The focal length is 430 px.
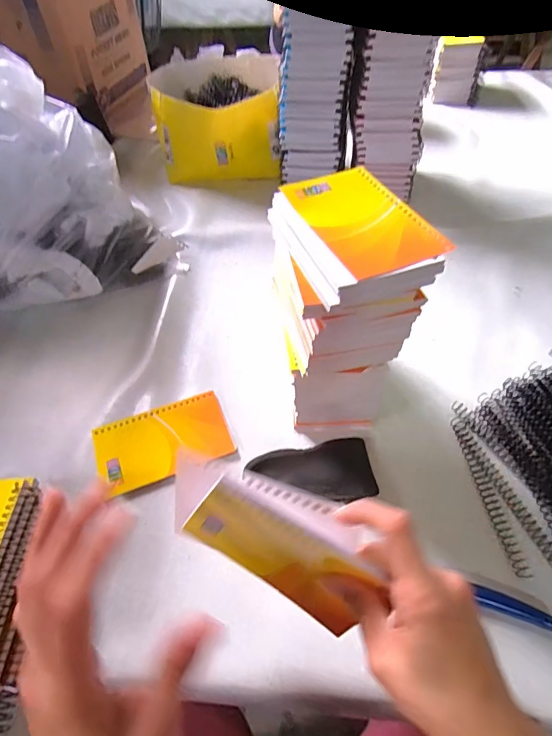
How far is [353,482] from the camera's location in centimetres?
39.5

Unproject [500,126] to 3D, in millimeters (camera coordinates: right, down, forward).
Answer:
(452, -485, 862)

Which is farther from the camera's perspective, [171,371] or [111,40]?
[111,40]

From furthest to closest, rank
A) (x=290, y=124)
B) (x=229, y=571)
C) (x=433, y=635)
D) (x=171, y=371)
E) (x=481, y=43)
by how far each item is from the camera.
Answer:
(x=481, y=43), (x=290, y=124), (x=171, y=371), (x=229, y=571), (x=433, y=635)

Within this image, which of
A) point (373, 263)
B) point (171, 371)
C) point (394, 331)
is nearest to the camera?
point (373, 263)

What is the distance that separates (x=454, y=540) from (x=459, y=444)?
9.4 cm

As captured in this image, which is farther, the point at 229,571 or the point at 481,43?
the point at 481,43

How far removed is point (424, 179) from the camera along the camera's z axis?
71.2cm

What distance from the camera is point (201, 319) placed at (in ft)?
1.819

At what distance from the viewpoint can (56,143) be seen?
520 millimetres

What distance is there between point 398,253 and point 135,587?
34.4 centimetres

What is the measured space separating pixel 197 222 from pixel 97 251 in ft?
0.564

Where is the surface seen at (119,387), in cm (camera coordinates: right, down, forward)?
(-17.8, 2.2, 48.7)

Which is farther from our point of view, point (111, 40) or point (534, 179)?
point (111, 40)

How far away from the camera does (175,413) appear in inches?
17.93

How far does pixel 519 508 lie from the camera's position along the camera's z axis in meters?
0.373

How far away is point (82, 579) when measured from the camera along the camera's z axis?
0.184m

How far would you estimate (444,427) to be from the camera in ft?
1.413

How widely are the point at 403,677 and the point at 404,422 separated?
0.247 m

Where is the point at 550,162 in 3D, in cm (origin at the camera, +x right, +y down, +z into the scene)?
(48.1, -36.0, 75.4)

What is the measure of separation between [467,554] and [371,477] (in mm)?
97

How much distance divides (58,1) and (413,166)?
26.32 inches

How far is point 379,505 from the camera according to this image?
240mm
